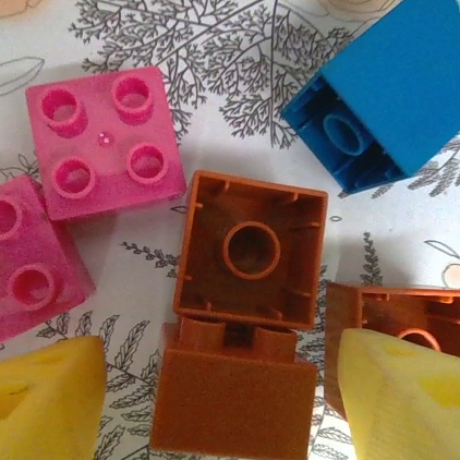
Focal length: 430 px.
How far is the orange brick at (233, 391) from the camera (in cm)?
8.6
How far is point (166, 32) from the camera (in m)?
0.122
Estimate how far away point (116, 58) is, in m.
0.119
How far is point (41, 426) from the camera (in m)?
0.060
